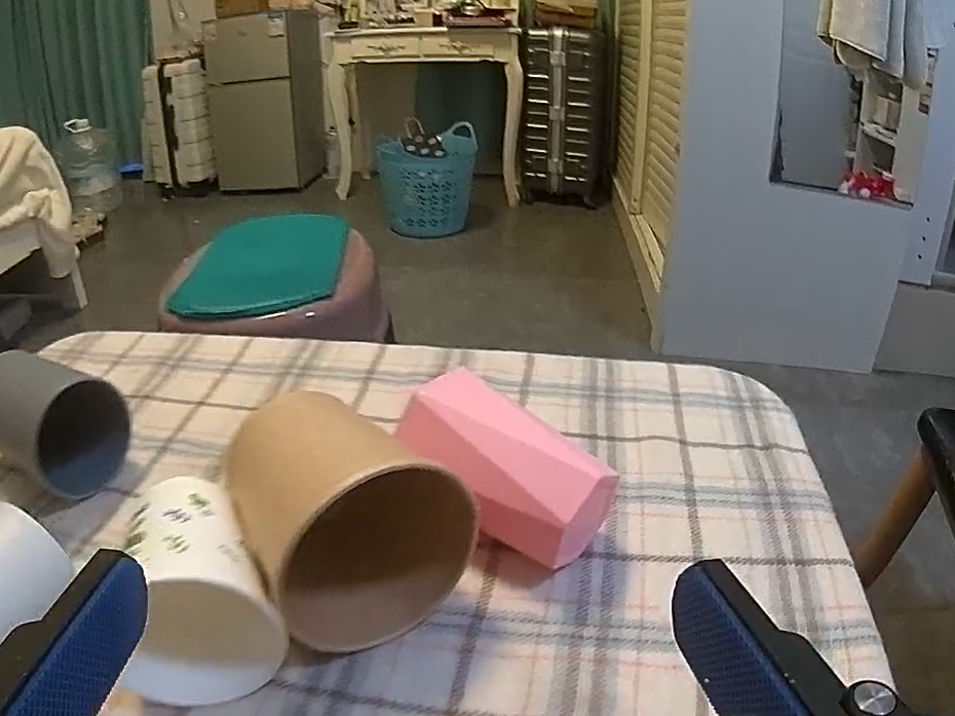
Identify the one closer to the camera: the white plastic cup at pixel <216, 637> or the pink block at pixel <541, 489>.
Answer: the white plastic cup
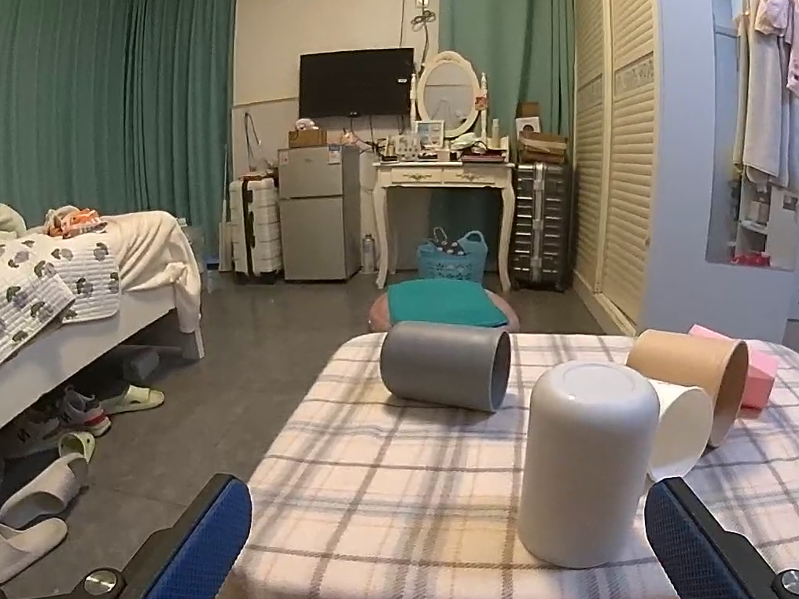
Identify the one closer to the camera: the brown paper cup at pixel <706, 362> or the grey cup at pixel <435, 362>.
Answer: the brown paper cup
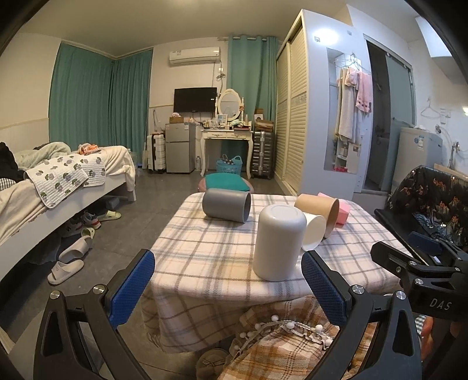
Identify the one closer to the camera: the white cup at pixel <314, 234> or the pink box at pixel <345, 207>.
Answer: the white cup
